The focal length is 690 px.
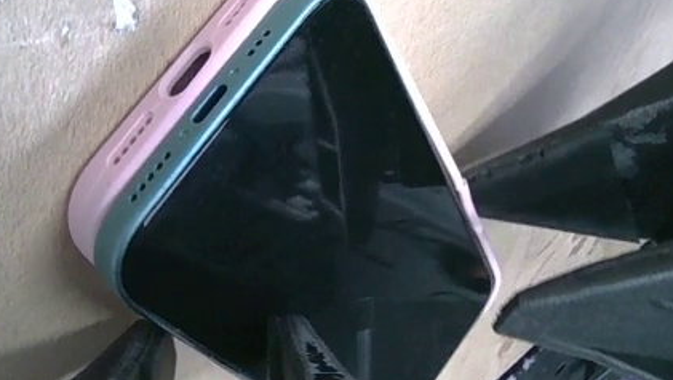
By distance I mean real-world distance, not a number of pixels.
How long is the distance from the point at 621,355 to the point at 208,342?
0.110 m

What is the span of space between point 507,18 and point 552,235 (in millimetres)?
138

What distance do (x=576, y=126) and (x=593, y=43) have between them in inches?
2.78

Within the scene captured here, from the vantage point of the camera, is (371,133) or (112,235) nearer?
(112,235)

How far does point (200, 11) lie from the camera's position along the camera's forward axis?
12.5 centimetres

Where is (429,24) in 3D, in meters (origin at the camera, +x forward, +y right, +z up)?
(0.181, 0.023, 0.042)

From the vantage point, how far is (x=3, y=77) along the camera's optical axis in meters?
0.102

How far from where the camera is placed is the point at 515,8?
209 millimetres

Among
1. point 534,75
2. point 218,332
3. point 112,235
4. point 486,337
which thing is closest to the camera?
point 112,235

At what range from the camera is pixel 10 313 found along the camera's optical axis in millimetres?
120

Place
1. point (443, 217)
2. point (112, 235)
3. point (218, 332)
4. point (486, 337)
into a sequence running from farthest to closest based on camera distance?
point (486, 337), point (443, 217), point (218, 332), point (112, 235)

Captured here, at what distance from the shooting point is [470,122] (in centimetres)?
21.7

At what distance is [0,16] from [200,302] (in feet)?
0.205

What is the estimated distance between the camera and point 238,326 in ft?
0.462

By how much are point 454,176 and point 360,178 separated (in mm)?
35

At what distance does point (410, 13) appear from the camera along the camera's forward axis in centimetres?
17.3

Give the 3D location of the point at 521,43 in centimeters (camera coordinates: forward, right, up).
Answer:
(22.1, 5.6, 4.5)

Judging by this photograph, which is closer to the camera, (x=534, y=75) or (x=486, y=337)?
(x=534, y=75)

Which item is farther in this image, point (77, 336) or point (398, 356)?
point (398, 356)

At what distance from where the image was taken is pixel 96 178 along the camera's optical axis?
118 millimetres

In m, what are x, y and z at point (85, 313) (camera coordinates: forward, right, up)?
(0.134, -0.051, -0.025)

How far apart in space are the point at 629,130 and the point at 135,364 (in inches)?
6.01

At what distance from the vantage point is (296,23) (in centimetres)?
12.3
